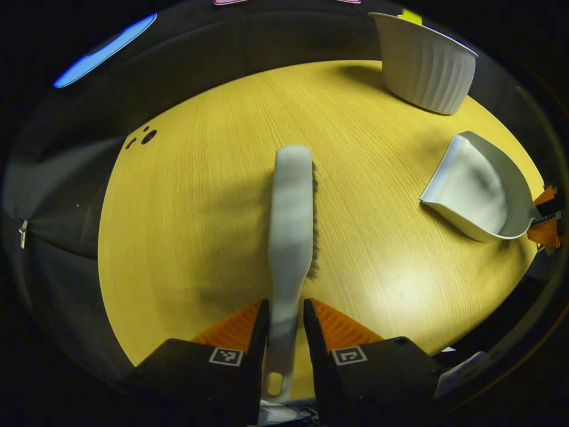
Camera distance of the yellow round table at (186, 225), in cm? Roughly is fine.
In camera coordinates, the yellow round table at (186, 225) has a depth of 23 cm.
Camera distance of the small grey broom at (290, 213), in cm? Roughly is fine.
In camera coordinates, the small grey broom at (290, 213) has a depth of 15 cm.
Camera distance of the surface at (143, 286), in cm? Roughly is fine.
In camera coordinates, the surface at (143, 286) has a depth of 20 cm.
Camera distance of the surface at (405, 249), in cm? Roughly is fine.
In camera coordinates, the surface at (405, 249) has a depth of 17 cm.
Camera distance of the surface at (201, 284), in cm? Roughly is fine.
In camera coordinates, the surface at (201, 284) has a depth of 19 cm.
